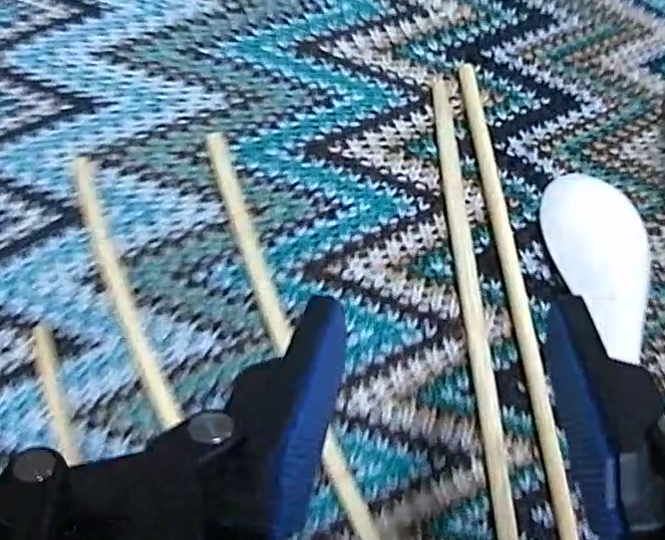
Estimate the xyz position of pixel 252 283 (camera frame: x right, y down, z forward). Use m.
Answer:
(-0.024, 0.004, 0.183)

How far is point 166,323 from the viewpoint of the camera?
177 mm

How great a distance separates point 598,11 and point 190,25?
0.575ft

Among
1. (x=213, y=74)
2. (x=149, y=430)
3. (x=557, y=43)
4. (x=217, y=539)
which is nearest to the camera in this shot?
(x=217, y=539)

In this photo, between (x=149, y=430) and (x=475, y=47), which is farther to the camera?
(x=475, y=47)

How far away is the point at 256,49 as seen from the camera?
0.20 metres

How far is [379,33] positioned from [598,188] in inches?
3.93

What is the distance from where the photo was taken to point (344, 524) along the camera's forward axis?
16.9cm

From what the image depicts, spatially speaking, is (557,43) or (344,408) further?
(557,43)

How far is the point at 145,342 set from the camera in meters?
0.17

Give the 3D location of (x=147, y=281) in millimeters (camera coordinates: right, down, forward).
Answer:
(-56, 5, 179)

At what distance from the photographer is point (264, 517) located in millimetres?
75

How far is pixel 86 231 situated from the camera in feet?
0.59

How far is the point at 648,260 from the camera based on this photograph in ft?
0.66

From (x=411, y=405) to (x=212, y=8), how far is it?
152mm

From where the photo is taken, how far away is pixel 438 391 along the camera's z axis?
0.602 feet

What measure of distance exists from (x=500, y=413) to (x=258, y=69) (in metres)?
0.14

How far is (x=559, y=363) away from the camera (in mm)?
108

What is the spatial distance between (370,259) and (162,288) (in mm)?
65

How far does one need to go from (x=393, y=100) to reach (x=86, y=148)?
0.11 m

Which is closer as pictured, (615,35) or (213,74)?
(213,74)

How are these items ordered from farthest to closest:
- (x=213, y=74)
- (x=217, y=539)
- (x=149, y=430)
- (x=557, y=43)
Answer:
(x=557, y=43) > (x=213, y=74) > (x=149, y=430) > (x=217, y=539)

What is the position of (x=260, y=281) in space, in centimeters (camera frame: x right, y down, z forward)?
(-2.1, 0.4, 18.2)
